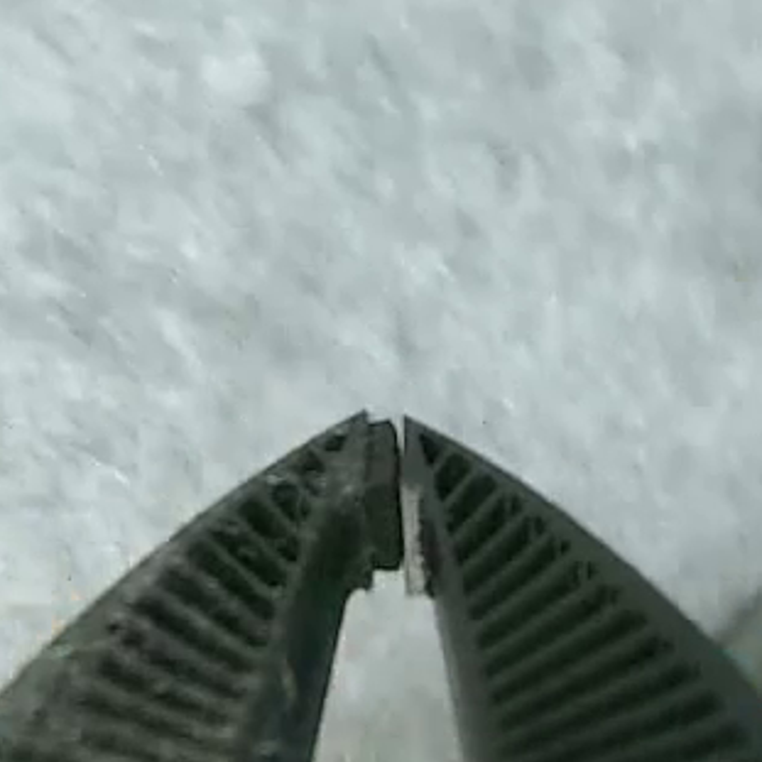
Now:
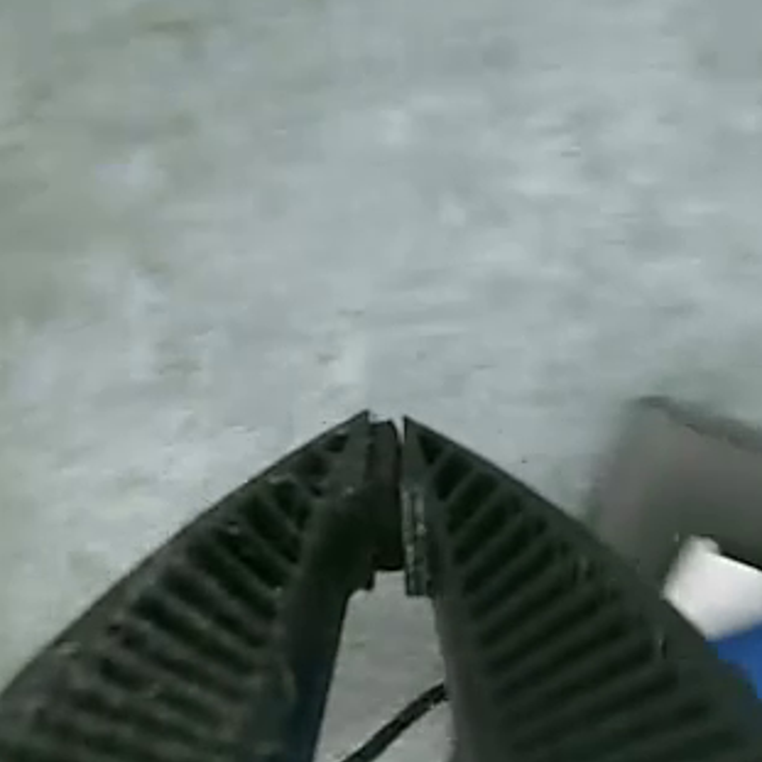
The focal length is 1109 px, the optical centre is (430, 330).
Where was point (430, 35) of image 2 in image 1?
[708, 234]
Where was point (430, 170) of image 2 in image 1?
[662, 342]
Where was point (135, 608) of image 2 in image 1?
on the gripper
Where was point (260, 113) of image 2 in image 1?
[546, 251]
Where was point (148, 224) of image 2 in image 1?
[411, 310]
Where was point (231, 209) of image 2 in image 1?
[486, 321]
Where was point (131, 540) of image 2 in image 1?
hidden
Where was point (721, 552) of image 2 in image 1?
out of view
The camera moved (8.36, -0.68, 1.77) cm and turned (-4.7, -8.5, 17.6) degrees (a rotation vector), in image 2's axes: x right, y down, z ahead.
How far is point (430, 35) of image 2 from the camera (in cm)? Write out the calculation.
In image 1: (708, 234)
Lens distortion: small
Without the rotation = (708, 234) rotated by (4.7, 8.5, -17.6) degrees = (834, 25)
Parallax in x = 834 - 430 = 404 px
Pixels from centre = 834 - 430 = 404 px
Depth = (focal length · move right - pixels from centre · move ahead) / parallax = (1109 · 8.36 - 404 · 1.77) / 404 = (9271.24 - 715.08) / 404 = 8556.16 / 404 = 21.2 cm
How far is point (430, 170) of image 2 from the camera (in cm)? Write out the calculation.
In image 1: (662, 342)
Lens distortion: small
Without the rotation = (662, 342) rotated by (4.7, 8.5, -17.6) degrees = (818, 150)
Parallax in x = 818 - 430 = 388 px
Pixels from centre = 818 - 430 = 388 px
Depth = (focal length · move right - pixels from centre · move ahead) / parallax = (1109 · 8.36 - 388 · 1.77) / 388 = (9271.24 - 686.76) / 388 = 8584.48 / 388 = 22.1 cm
